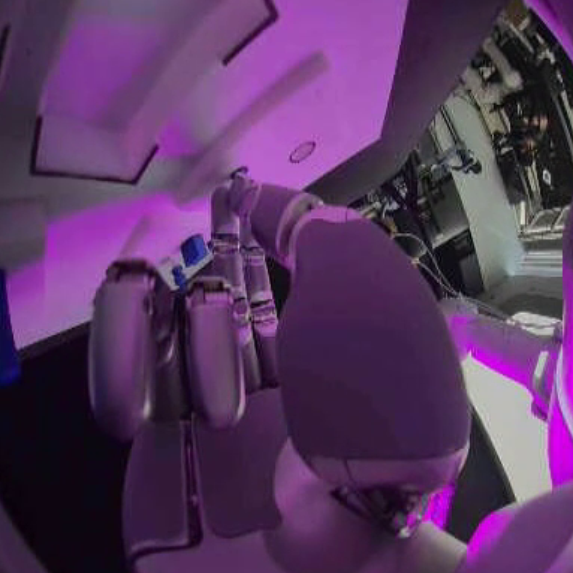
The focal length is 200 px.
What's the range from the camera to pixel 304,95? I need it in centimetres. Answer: Pixel 304,95 sits 8.6 centimetres from the camera.
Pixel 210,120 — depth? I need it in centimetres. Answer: Pixel 210,120 sits 7.7 centimetres from the camera.
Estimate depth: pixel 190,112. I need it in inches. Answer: The range from the camera to pixel 190,112 is 2.6 inches.
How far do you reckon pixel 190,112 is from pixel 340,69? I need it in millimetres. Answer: Pixel 190,112 and pixel 340,69 are 80 millimetres apart.
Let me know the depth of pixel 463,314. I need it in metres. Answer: Measured from the camera, pixel 463,314 is 0.356 metres away.
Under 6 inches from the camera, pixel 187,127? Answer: yes
